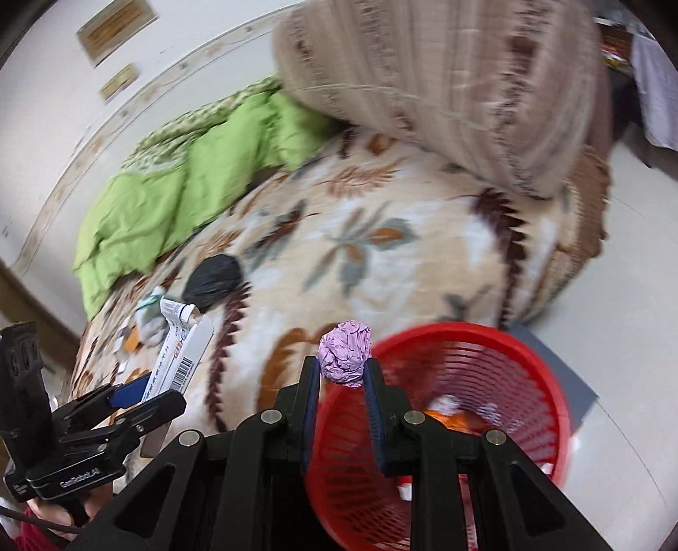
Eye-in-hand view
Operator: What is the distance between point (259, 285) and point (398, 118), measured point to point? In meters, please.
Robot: The distance is about 0.377 m.
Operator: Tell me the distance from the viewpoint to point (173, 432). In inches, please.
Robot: Looks like 10.4 in.
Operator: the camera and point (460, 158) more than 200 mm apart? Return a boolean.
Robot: true
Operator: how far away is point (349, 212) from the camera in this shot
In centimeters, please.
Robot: It's roughly 42.0 cm from the lens.
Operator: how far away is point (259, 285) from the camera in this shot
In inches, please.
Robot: I'd say 15.2 in.
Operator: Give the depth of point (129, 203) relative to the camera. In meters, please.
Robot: Depth: 0.636 m.
